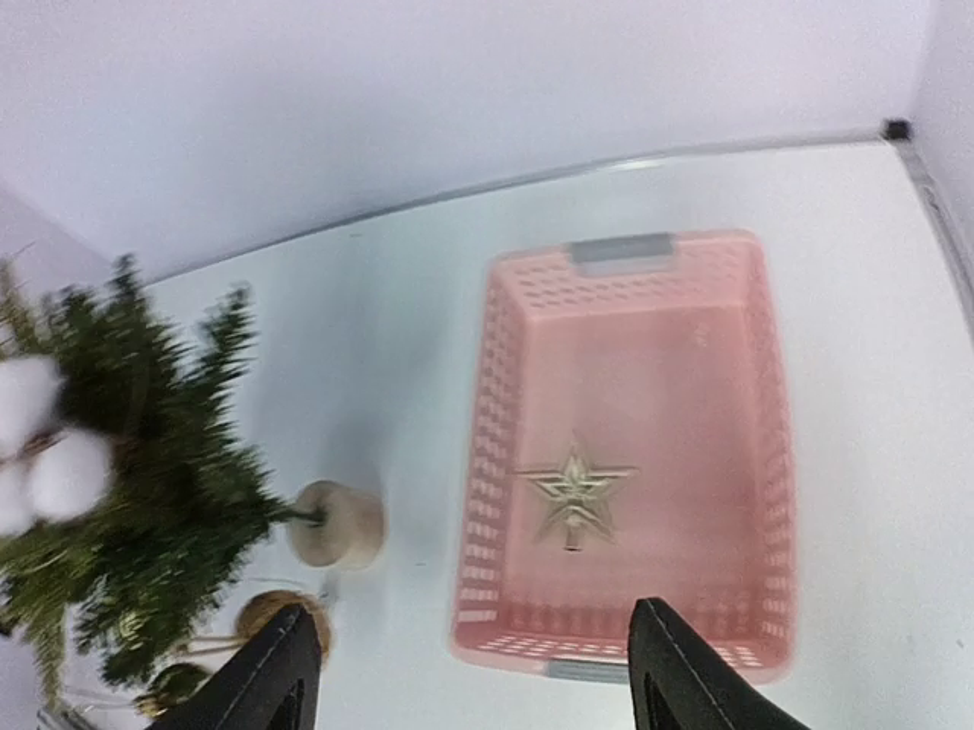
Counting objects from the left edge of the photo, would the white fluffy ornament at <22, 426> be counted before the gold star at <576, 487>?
yes
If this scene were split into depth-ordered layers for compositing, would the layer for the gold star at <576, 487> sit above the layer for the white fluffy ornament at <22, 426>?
no
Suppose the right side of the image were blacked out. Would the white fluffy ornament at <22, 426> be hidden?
no
